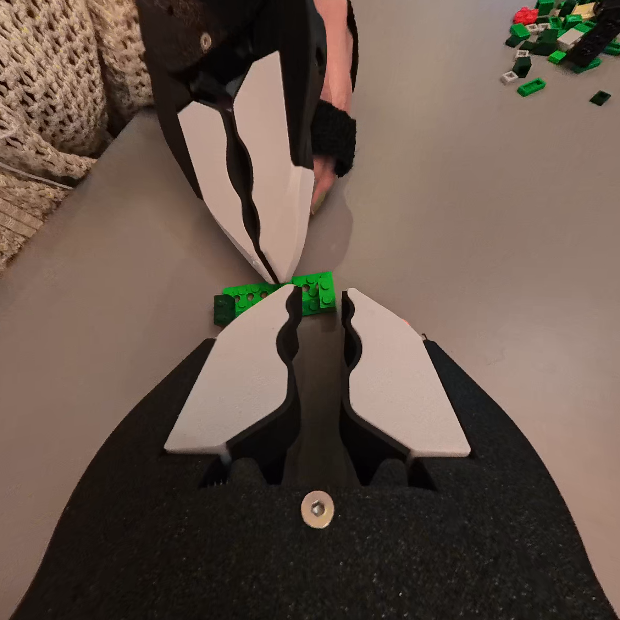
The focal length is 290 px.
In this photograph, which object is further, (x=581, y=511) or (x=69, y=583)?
(x=581, y=511)

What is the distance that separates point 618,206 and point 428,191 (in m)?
0.102

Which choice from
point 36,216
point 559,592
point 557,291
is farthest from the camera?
point 36,216

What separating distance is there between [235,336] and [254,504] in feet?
0.179

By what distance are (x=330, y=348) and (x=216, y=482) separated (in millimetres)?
94

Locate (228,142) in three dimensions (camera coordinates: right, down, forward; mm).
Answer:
(-36, -76, 132)

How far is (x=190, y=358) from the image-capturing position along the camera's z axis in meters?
0.087

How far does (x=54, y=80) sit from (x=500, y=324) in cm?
31.0

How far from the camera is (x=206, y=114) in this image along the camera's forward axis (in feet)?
0.438

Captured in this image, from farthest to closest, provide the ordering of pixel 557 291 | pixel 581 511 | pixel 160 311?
pixel 160 311
pixel 557 291
pixel 581 511

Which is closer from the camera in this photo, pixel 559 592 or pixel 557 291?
pixel 559 592

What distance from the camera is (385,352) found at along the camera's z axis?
89 millimetres

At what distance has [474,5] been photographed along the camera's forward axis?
23.1 cm

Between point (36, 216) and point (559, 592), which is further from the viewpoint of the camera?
point (36, 216)

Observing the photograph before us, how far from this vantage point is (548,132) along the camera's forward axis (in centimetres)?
17.7

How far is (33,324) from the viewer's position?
18.2 centimetres

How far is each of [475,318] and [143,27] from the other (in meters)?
0.208

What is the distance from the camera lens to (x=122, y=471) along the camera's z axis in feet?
0.194

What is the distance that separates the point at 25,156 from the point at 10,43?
5.8 cm

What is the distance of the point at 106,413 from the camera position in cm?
15.5

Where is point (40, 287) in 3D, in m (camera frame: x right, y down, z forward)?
(-0.173, -0.015, 0.192)

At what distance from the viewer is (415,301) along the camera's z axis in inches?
5.98

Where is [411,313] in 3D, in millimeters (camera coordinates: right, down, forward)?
(55, 2, 150)
